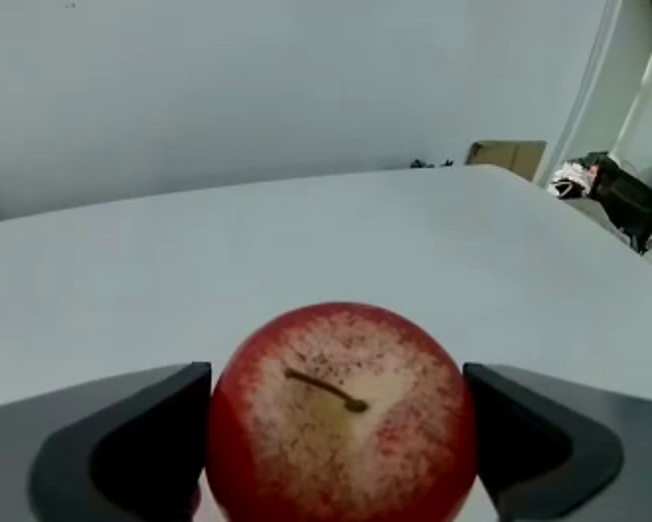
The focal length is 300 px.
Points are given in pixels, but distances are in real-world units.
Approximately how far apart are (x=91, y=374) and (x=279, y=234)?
208 millimetres

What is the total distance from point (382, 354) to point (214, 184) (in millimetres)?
413

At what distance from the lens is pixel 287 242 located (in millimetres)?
302

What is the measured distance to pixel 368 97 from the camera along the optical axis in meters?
0.475

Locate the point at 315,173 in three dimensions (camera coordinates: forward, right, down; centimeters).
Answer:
(51.8, -2.0, -15.8)

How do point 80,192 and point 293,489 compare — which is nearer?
point 293,489

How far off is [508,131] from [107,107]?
101.2 cm

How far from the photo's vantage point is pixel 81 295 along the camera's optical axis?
0.217m

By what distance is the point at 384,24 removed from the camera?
0.394 meters

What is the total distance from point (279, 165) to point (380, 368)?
437 millimetres

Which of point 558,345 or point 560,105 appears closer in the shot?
point 558,345

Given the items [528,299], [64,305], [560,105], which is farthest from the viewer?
[560,105]

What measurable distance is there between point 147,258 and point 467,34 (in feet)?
2.300

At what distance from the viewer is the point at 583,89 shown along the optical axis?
37.44 inches

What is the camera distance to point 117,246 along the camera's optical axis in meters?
0.264

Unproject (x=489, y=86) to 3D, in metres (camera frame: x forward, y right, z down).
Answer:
(0.619, 0.415, -0.440)

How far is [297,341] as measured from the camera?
0.093m

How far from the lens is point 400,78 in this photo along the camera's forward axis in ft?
1.576

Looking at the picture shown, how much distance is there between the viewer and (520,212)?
0.396m

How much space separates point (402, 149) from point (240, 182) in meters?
0.355

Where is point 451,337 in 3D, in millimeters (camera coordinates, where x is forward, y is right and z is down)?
(239, 105, 66)

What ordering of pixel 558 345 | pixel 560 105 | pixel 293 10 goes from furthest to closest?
pixel 560 105 → pixel 293 10 → pixel 558 345

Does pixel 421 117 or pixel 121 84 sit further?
pixel 421 117
